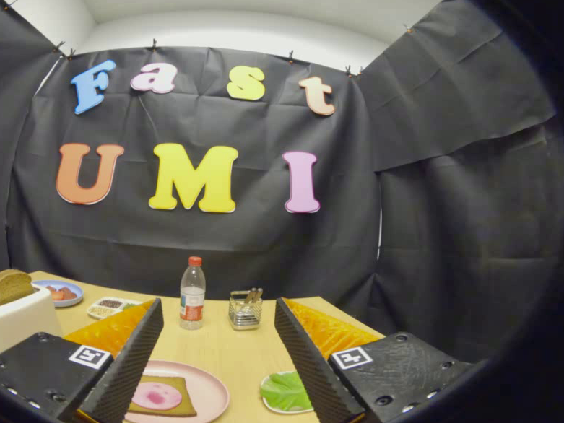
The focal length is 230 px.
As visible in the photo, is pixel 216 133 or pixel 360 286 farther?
pixel 360 286

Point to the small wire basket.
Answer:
(245,310)

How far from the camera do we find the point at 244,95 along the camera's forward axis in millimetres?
1012

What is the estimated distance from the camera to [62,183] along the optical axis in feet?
2.141

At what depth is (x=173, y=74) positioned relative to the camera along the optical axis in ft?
2.895

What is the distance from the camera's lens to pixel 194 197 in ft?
2.961

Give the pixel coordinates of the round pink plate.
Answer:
(211,395)

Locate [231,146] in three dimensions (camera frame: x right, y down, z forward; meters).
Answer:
(-0.217, -0.333, 0.978)

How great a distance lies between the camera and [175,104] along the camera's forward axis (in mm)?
886

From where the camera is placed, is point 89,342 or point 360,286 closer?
point 89,342

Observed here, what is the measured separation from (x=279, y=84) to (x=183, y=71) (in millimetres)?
525

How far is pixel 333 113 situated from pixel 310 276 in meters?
0.969

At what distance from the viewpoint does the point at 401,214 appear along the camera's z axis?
101.2 cm

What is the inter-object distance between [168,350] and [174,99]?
1124mm

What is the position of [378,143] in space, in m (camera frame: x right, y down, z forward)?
(0.547, -0.407, 1.150)

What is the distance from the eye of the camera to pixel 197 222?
2.943 ft

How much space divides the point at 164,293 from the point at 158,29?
5.852 feet

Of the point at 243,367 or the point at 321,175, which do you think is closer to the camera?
the point at 243,367

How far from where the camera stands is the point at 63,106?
2.106 ft
